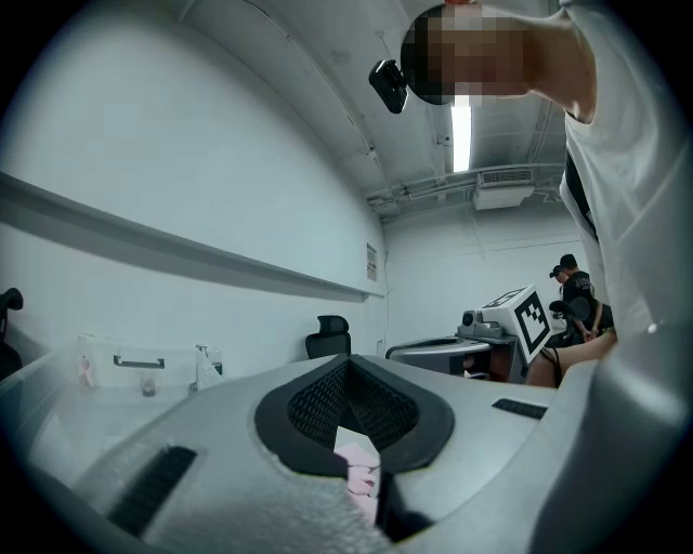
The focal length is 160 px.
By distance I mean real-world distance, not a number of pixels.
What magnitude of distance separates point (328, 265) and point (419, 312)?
5.968 feet

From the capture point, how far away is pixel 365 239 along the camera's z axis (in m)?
2.322

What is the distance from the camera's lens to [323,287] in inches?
64.27

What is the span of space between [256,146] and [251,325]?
1213mm

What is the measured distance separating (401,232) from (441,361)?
3.104 m

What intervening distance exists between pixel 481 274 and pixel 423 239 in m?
1.115

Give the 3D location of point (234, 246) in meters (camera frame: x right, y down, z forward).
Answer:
(-0.591, -0.150, 0.770)

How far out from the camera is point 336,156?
181.8cm

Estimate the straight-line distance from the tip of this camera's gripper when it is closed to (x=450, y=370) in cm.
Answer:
9.7

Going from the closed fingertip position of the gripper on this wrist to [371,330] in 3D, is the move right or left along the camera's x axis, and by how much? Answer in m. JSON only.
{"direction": "right", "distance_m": 0.389}

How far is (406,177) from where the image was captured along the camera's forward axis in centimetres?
229.7

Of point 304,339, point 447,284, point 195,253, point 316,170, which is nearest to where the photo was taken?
point 195,253

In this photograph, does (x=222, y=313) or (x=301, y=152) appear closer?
(x=222, y=313)

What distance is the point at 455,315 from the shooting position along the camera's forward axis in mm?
2221

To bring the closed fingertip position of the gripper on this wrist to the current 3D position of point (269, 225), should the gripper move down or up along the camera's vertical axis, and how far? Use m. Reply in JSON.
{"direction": "up", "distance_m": 0.368}

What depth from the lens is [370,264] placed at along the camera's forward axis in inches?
95.58

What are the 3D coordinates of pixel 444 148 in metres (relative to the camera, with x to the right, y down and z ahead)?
(1.243, -1.589, 1.588)

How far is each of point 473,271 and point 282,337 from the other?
9.084 feet

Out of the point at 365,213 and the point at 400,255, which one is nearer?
the point at 365,213

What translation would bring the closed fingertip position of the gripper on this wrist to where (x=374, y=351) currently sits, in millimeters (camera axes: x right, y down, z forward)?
(430, 1143, 2288)

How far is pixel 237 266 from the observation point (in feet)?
2.999

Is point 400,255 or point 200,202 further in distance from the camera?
point 400,255

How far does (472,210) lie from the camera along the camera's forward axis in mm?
2359

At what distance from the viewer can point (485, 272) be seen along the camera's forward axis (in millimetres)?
2119

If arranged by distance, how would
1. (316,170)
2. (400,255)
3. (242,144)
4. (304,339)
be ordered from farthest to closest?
(400,255) > (316,170) > (304,339) > (242,144)

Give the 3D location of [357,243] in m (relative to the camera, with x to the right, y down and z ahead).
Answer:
(0.154, -0.393, 2.091)

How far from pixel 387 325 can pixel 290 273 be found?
2073mm
